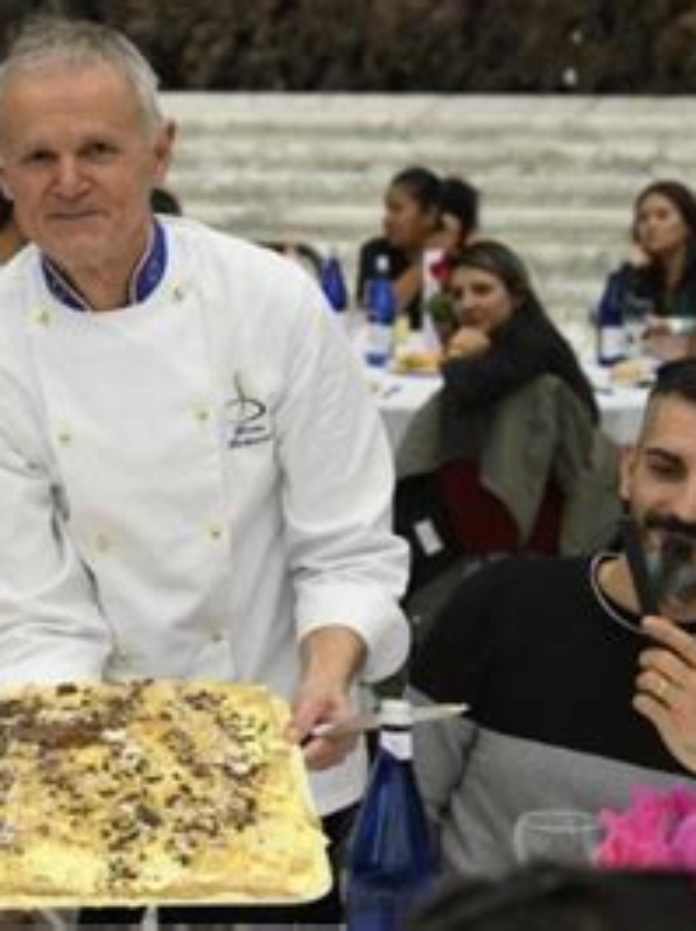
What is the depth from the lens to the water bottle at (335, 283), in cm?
762.9
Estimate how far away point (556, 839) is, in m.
2.28
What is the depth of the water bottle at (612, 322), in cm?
723.0
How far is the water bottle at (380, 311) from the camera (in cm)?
721.9
